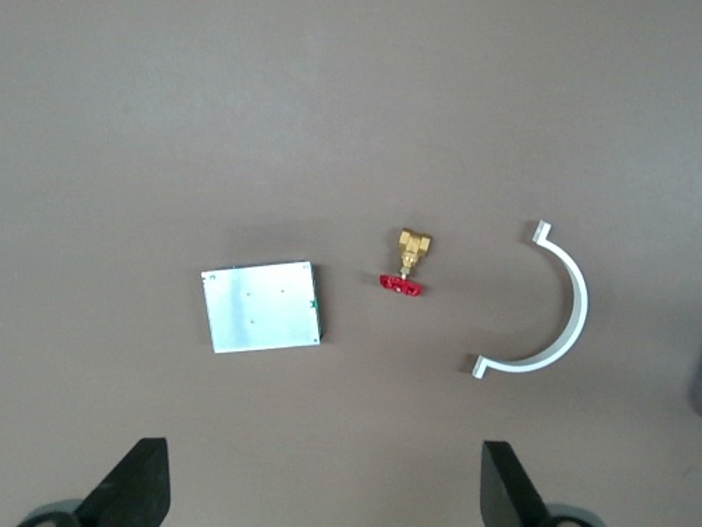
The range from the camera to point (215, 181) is 64 centimeters.
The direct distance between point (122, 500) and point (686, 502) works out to 76 centimeters.
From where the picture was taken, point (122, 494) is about 12 centimeters away.
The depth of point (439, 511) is 68 centimeters.
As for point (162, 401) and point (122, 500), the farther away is point (162, 401).
